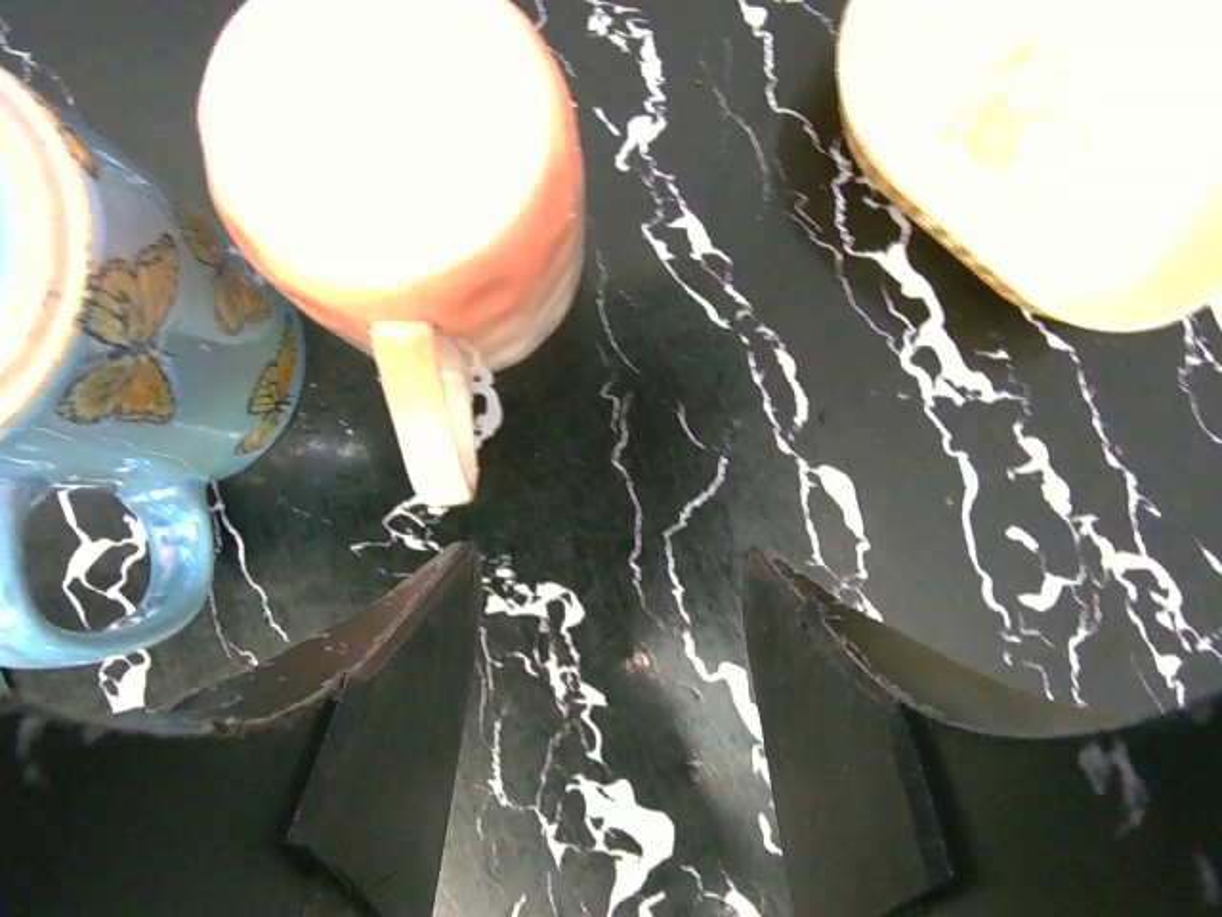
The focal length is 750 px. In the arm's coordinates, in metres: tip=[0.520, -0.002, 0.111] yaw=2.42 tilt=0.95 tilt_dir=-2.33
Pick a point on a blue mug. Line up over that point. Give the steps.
Blue mug: pixel (96, 325)
Going straight down, the gripper lands at: (603, 548)
Offset right in the picture ≈ -0.096 m
Offset up in the picture ≈ 0.046 m
Picture right, in the arm's axes = (cos(yaw), sin(yaw)) = (cos(2.42), sin(2.42)) = (-0.751, 0.661)
Picture up, in the arm's axes = (-sin(yaw), cos(yaw)) = (-0.661, -0.751)
Move = offset right × picture right + offset up × picture up = -0.096 × (-0.751, 0.661) + 0.046 × (-0.661, -0.751) = (0.042, -0.098) m
New position = tip + move = (0.520, -0.002) + (0.042, -0.098) = (0.562, -0.100) m
Length of the move = √(0.042² + (-0.098)²) = 0.107 m
Lined up to begin with (within 0.02 m)? 0.107 ≥ 0.02, so no
